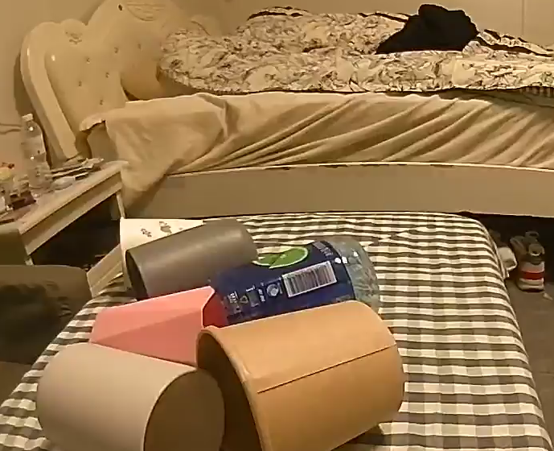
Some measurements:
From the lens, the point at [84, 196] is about 1216 mm away.
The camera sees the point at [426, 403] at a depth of 277 mm.
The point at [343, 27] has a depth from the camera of 1824 mm.
